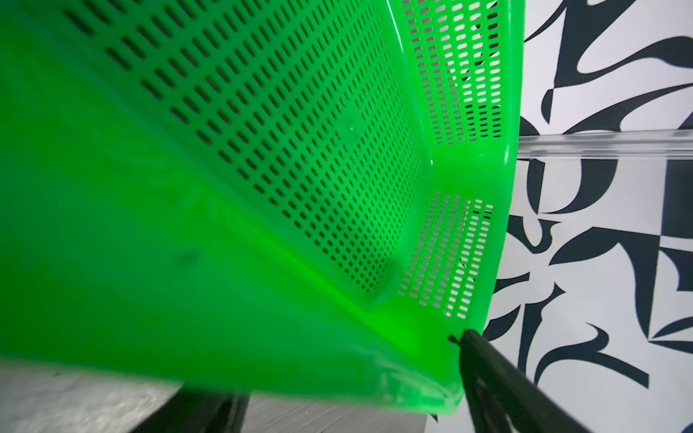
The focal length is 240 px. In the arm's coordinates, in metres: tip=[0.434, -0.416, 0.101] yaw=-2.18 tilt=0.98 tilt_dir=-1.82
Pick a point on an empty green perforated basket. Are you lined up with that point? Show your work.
Empty green perforated basket: pixel (262, 149)
Where the gripper would land, going straight down: (243, 288)
Gap right in the image ≈ 0.015 m
Gap up in the image ≈ 0.074 m
Image right, in the arm's axes = (cos(yaw), sin(yaw)) = (cos(-2.18), sin(-2.18)) = (-0.572, -0.820)
Image up, in the arm's axes = (-sin(yaw), cos(yaw)) = (0.820, -0.572)
Move = gap right × image right + gap up × image up = 0.015 × (-0.572, -0.820) + 0.074 × (0.820, -0.572) = (0.052, -0.055) m
New position = tip + move = (0.434, -0.416) + (0.052, -0.055) = (0.486, -0.471) m
Length of the move = √(0.052² + (-0.055)²) = 0.076 m
Lined up (within 0.02 m)? 0.076 ≥ 0.02, so no
